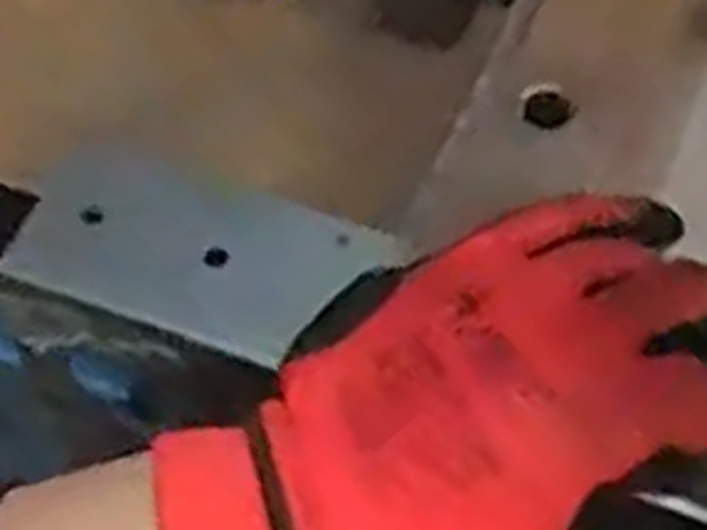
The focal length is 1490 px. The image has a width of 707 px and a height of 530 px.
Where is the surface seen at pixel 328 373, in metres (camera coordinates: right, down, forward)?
(-0.005, 0.023, 0.314)

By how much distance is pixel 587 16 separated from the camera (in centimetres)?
43.5

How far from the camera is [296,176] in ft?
1.902

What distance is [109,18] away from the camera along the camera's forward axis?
1.900 ft

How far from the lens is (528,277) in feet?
1.006

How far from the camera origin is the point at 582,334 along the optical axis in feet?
0.983

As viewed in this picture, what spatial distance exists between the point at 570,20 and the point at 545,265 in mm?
144

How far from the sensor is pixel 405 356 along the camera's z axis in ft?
0.989

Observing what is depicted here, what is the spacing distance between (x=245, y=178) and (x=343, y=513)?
0.288 m

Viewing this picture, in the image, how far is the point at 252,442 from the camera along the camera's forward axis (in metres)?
0.313

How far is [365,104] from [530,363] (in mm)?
288

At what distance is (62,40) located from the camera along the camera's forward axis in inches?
22.95

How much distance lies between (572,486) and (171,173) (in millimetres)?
289

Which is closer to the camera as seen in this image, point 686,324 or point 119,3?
point 686,324

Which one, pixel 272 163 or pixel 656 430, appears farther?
pixel 272 163

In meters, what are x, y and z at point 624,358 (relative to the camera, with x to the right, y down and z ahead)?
(0.055, 0.019, 0.299)

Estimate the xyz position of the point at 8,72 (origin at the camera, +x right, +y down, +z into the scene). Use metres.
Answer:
(-0.133, -0.074, 0.588)

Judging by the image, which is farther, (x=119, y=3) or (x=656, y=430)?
(x=119, y=3)

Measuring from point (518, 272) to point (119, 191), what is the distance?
0.262m

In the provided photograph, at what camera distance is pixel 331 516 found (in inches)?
11.63
